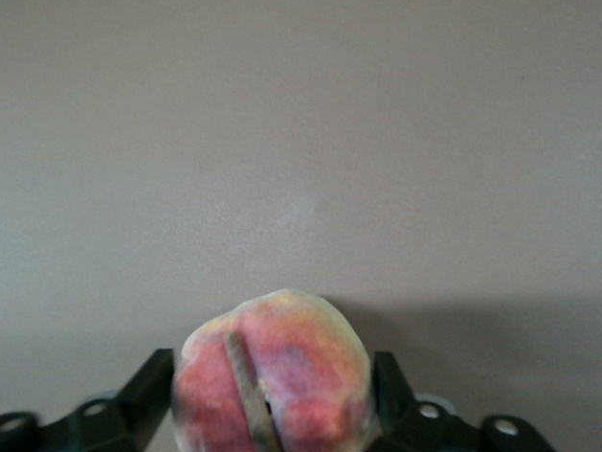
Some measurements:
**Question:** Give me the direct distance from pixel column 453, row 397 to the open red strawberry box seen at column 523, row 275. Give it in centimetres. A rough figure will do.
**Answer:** No open red strawberry box in this image.

**Question:** What's the depth to pixel column 584, row 409 (centimetres)? A rough figure will do.
**Answer:** 16 centimetres.

**Question:** For this image, determine the depth of the peach seen at column 279, row 365. Give it in centimetres. A rough figure will do.
**Answer:** 13 centimetres.

